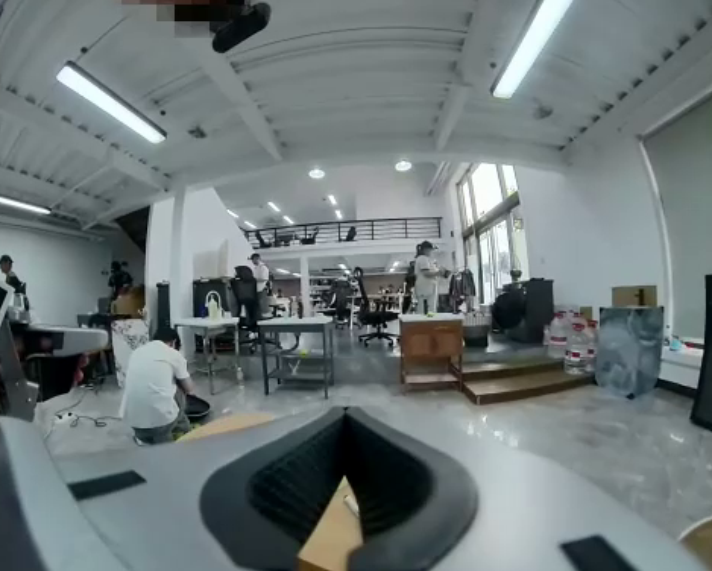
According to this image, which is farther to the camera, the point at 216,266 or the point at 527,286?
the point at 216,266

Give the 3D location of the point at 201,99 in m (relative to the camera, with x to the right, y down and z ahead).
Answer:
(-1.449, -1.794, 1.587)

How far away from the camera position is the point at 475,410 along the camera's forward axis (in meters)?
1.709

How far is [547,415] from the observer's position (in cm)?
140.1

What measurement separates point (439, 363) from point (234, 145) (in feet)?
11.843

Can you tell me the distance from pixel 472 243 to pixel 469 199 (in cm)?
114.7

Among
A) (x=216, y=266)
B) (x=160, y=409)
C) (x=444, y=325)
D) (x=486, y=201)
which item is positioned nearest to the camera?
(x=160, y=409)

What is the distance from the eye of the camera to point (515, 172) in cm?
370.9

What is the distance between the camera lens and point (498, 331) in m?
3.537

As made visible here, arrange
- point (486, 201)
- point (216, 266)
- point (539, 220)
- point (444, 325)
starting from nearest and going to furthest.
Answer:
point (444, 325)
point (539, 220)
point (216, 266)
point (486, 201)

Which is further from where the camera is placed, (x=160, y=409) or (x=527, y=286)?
(x=527, y=286)

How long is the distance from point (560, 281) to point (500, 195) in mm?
2644

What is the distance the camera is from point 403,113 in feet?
6.992

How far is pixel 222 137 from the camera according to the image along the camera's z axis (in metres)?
2.208

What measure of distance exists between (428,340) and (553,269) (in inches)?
105.87

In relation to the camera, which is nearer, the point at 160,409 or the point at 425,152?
the point at 160,409

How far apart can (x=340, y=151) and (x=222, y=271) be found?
318.0 centimetres

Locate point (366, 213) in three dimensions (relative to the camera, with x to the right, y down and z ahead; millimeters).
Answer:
(277, -1830, 5704)

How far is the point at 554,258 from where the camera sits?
297.0cm

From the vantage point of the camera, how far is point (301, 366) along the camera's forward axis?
2.401 m

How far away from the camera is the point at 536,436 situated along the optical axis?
3.900ft

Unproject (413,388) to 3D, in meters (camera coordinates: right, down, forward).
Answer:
(0.606, 1.062, 2.239)

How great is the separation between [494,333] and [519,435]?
8.523 ft
